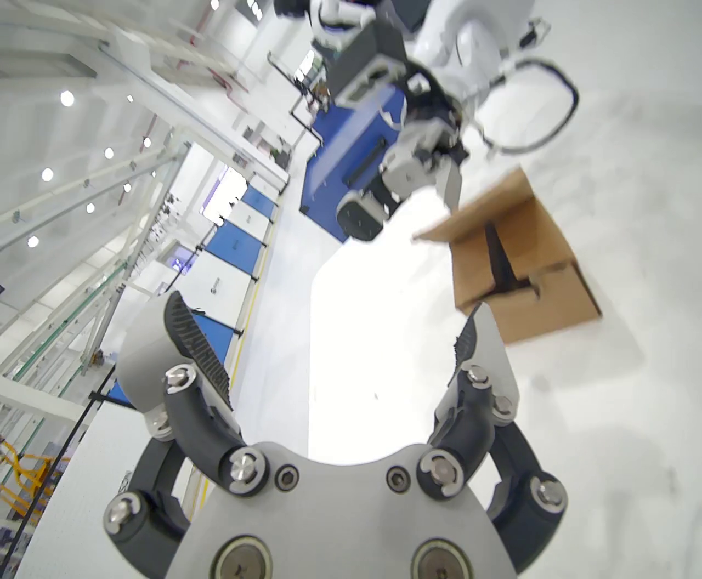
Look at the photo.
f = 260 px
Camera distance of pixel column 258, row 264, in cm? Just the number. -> 511.8
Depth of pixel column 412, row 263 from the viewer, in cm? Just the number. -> 42.4
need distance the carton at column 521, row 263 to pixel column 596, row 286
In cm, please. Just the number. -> 9.0
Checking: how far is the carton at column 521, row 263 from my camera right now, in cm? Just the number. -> 18.8
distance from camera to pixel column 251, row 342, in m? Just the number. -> 3.274
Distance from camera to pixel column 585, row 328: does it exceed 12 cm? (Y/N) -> Y
